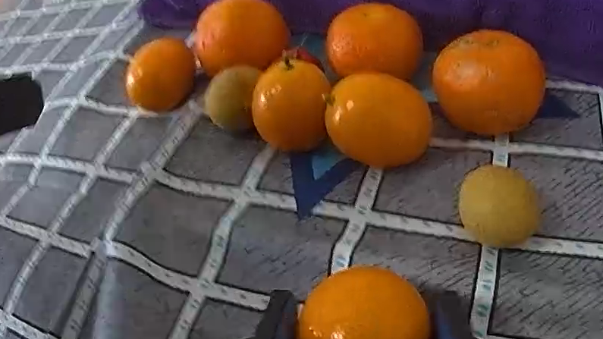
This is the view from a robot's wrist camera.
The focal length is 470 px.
The grey checked cloth at (x=83, y=263) is placed, relative to the small pale yellow fruit at (x=500, y=205), to the left in this shot.
Toward the small pale yellow fruit at (x=500, y=205), the grey checked cloth at (x=83, y=263) must move in the image in this vertical direction: up.
